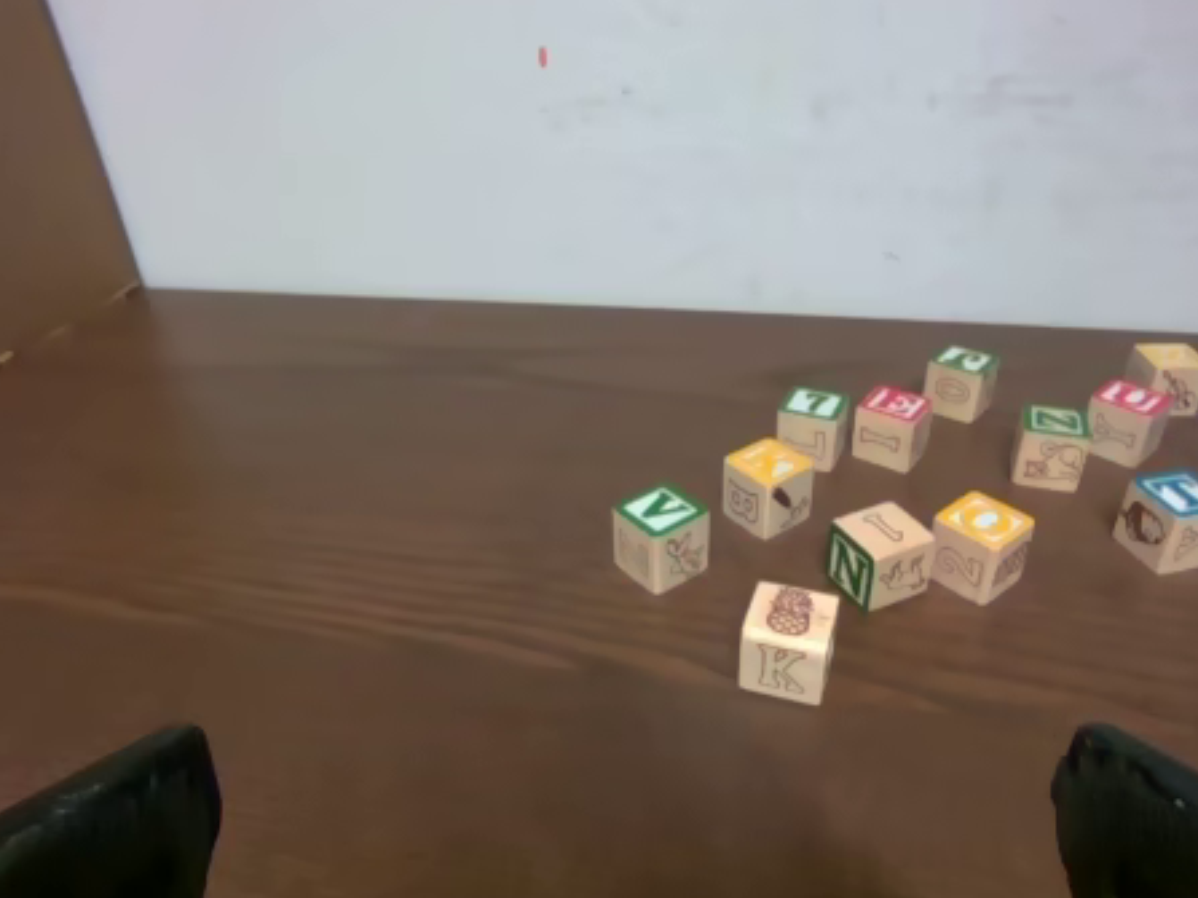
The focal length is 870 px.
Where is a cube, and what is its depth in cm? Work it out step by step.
Location: (982, 532)
Opposite edges: (956, 590), (1000, 501)
Span in pixels = √((1000 - 956)² + (590 - 501)²) = 99 px
Physical span ≈ 4.1 cm
Distance from the camera = focal length × physical span / span in pixels = 870 × 4.1 / 99 = 36.0 cm
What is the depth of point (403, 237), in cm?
63.8
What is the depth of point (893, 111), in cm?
53.2
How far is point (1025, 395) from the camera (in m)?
0.50
